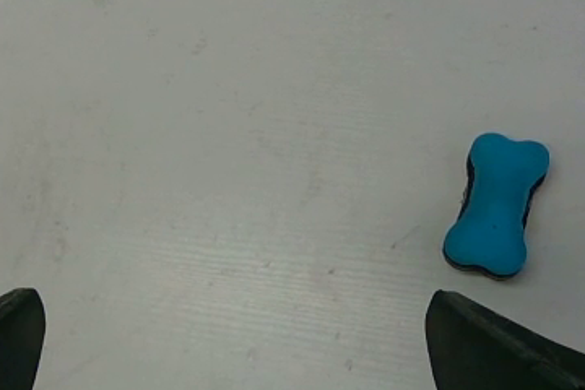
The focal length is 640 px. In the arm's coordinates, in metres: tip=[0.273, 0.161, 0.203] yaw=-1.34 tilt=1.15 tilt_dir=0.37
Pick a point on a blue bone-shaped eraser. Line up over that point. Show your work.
Blue bone-shaped eraser: at (498, 203)
Going straight down, the gripper lands at: (338, 347)
Gap right in the picture ≈ 0.083 m
Gap up in the picture ≈ 0.067 m
Picture right, in the arm's axes = (cos(yaw), sin(yaw)) = (cos(-1.34), sin(-1.34)) = (0.229, -0.973)
Picture up, in the arm's axes = (-sin(yaw), cos(yaw)) = (0.973, 0.229)
Move = gap right * picture right + gap up * picture up = 0.083 * (0.229, -0.973) + 0.067 * (0.973, 0.229) = (0.084, -0.065) m
Target = tip + move = (0.273, 0.161) + (0.084, -0.065) = (0.357, 0.096) m
Distance to move = sqrt(0.084^2 + (-0.065)^2) = 0.106 m
Lined up before the move (within 0.02 m)? 0.106 >= 0.02, so no
